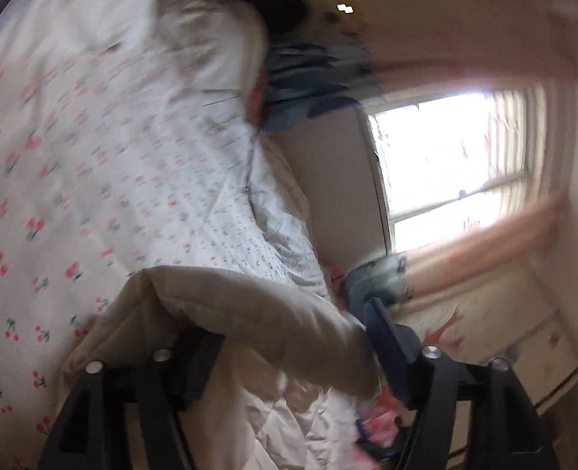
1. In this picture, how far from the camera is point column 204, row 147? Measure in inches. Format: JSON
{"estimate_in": 17}
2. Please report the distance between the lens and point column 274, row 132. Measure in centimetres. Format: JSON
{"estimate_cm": 93}
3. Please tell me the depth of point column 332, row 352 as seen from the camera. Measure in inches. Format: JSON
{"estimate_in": 4}
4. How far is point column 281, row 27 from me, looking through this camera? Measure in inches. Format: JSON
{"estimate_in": 24}
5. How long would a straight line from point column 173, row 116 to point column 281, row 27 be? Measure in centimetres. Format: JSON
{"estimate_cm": 59}
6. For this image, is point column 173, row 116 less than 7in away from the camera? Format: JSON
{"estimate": false}
